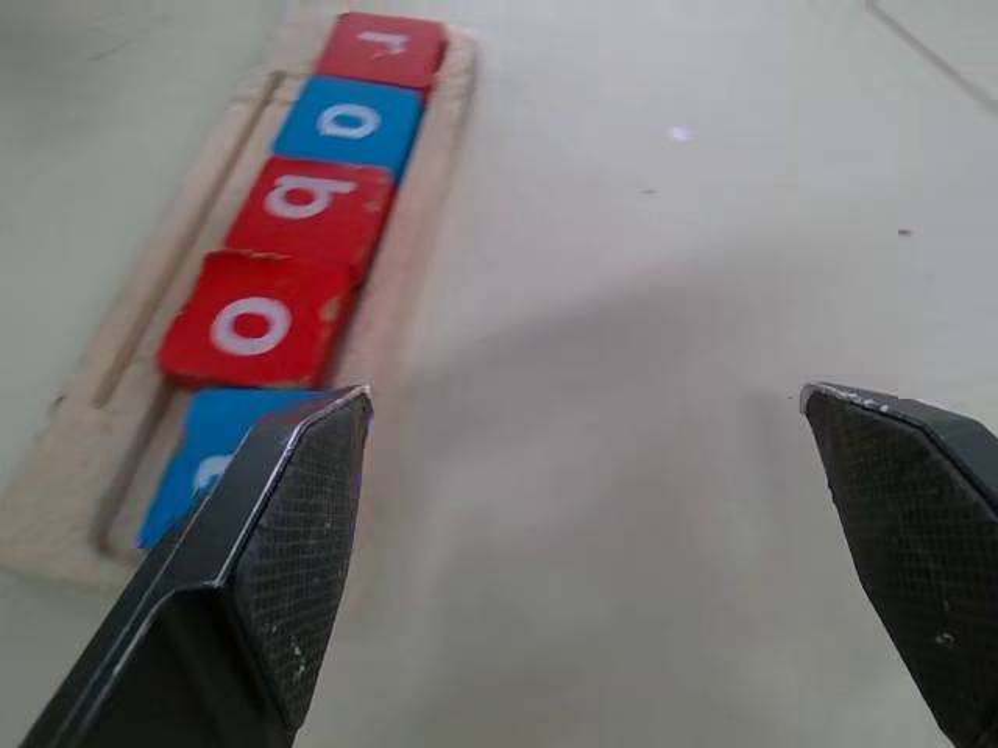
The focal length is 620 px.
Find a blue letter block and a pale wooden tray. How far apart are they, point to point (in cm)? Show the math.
Blue letter block: pixel (354, 123), depth ~ 16.0 cm
Pale wooden tray: pixel (81, 491), depth ~ 11.5 cm
Gap in the image plane ~ 9.7 cm
Depth gap = 16.0 - 11.5 = 4.5 cm
Straight-line distance = sqrt(gap in the image plane**2 + depth gap**2) = sqrt(9.7**2 + 4.5**2) = 10.7 cm
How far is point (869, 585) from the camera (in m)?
0.084
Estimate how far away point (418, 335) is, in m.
0.139
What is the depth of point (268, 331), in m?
0.125
